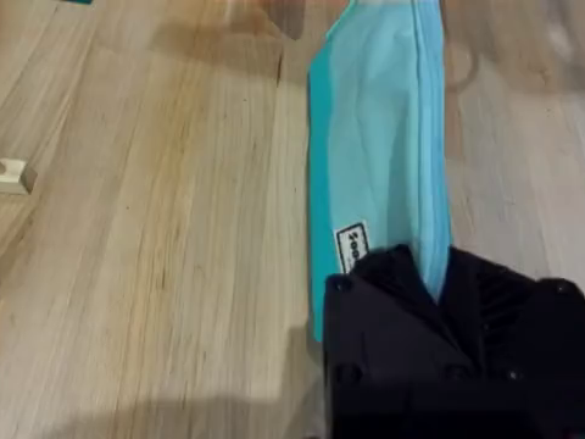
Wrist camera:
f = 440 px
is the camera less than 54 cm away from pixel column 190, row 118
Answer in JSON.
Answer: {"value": true}
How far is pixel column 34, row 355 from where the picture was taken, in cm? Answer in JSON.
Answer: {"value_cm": 23.9}
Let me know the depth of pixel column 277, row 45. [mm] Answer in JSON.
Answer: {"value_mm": 342}
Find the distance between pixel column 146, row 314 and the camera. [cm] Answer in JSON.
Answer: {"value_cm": 25.1}
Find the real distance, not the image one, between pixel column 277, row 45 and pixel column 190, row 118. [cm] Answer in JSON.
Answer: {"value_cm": 9.3}
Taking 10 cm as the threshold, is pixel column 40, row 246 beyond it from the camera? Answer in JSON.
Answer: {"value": true}
